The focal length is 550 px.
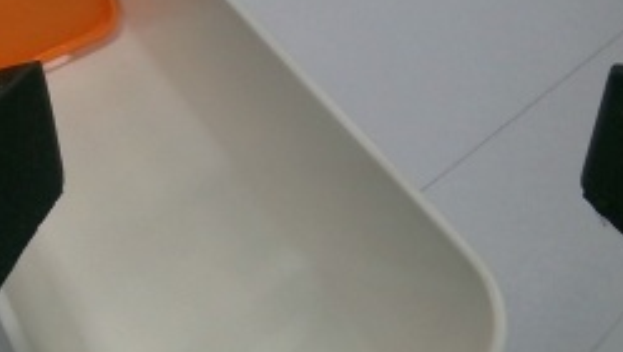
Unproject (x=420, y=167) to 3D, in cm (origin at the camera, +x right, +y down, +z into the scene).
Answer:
(5.1, -0.5, 26.0)

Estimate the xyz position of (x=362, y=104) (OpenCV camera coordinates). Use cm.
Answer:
(2.5, -3.6, 27.2)

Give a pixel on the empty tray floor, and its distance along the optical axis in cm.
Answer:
(229,270), 22.1 cm

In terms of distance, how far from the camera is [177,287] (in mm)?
215

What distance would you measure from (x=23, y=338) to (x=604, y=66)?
1.022 ft

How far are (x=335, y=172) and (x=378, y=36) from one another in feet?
0.491

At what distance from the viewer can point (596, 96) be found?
29.7 cm

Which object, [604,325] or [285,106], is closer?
[285,106]

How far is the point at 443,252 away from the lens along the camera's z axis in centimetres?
14.3

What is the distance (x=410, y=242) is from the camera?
0.154m

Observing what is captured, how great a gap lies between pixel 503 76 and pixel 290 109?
0.551ft

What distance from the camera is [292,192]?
0.673 feet

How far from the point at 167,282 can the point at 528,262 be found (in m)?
0.154

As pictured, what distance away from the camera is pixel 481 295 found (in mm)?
136

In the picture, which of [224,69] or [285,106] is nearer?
[285,106]

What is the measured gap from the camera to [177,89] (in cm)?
25.0

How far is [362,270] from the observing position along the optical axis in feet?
0.623

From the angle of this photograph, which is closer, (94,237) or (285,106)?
(285,106)
